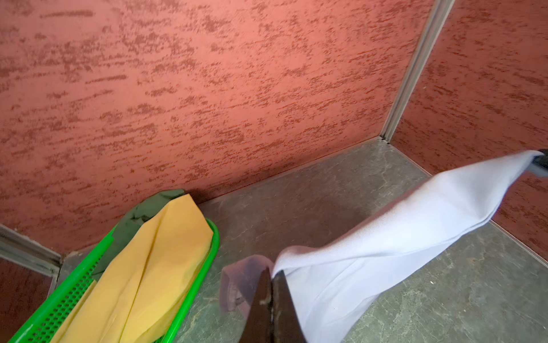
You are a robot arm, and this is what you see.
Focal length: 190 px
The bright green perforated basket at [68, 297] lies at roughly 38.8 cm from the camera.
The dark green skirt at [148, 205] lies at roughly 49.2 cm from the camera.
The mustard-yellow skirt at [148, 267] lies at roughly 41.5 cm from the camera.
